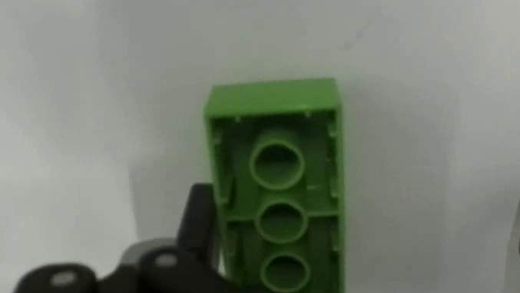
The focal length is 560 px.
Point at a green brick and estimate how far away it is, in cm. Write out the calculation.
Position in the image: (279, 198)
Edge pixels: (217, 205), (344, 198)
Span in the image = √((344 - 217)² + (205 - 198)²) = 127 px
True span ≈ 3.2 cm
Distance = focal length × true span / span in the image = 560 × 3.2 / 127 = 14.1 cm
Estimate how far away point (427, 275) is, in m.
0.174
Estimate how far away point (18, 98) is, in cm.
15.6
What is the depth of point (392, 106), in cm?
15.1
